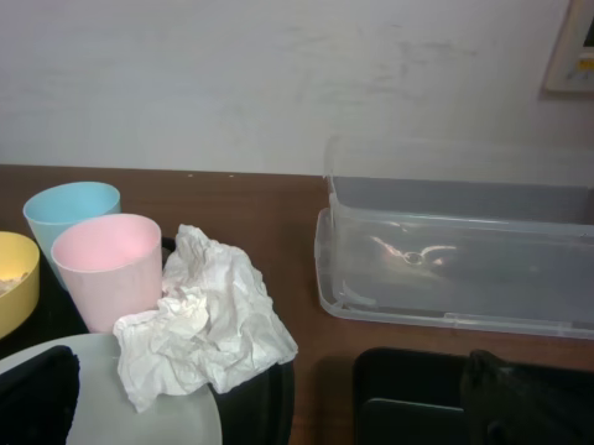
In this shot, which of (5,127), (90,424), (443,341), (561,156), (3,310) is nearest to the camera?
(90,424)

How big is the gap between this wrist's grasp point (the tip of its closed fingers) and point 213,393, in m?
0.199

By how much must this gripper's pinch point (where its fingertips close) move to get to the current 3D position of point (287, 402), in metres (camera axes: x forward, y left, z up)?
(0.161, -0.001, -0.080)

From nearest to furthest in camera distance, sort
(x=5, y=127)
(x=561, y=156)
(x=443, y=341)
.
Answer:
(x=443, y=341)
(x=561, y=156)
(x=5, y=127)

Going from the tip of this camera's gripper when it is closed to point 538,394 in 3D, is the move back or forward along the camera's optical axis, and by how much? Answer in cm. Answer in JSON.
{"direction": "back", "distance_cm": 2.2}

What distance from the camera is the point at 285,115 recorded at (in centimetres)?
58.3

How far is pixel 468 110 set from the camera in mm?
582

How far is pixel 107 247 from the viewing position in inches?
12.46

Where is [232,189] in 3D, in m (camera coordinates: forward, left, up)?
(0.572, 0.094, 0.047)

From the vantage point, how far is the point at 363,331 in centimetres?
34.1

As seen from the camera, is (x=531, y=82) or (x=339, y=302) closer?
(x=339, y=302)

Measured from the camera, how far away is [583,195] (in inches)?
18.96

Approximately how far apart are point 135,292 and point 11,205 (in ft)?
1.140

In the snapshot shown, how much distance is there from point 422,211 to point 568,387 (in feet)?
0.855

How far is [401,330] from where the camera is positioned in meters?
0.344

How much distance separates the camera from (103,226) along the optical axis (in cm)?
31.1

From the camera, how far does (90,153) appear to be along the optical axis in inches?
23.94

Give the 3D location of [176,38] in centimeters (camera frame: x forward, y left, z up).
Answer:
(52.9, 16.3, 24.8)

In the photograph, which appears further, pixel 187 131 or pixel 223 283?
pixel 187 131

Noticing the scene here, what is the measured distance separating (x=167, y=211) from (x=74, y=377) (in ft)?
1.425

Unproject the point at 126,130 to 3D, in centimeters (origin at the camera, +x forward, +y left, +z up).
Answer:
(59.0, 25.8, 14.0)

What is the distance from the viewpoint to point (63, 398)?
0.281 feet

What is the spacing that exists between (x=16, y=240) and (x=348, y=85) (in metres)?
0.443

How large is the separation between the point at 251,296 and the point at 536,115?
1.699 ft

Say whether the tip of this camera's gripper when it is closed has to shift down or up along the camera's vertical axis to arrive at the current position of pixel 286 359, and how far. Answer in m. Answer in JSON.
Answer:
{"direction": "down", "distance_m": 0.053}

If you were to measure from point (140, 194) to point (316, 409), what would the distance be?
0.394 metres

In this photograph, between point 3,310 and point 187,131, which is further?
point 187,131
